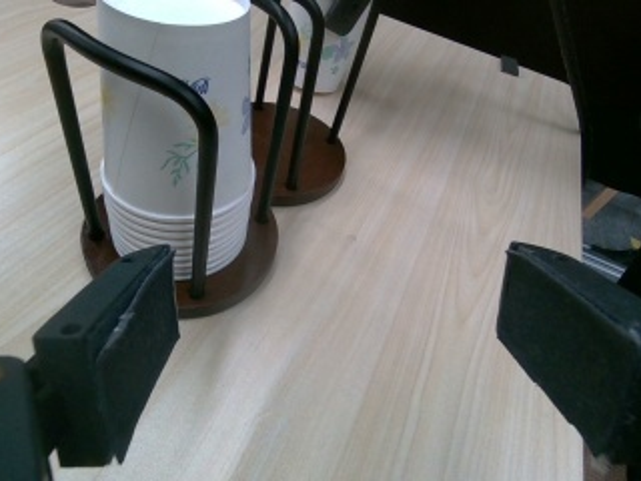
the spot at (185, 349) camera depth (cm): 20.7
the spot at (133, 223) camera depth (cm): 18.9
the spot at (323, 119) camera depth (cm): 36.7
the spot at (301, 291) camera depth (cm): 24.5
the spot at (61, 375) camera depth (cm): 6.2
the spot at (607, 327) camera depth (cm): 6.9
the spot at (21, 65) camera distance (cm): 32.8
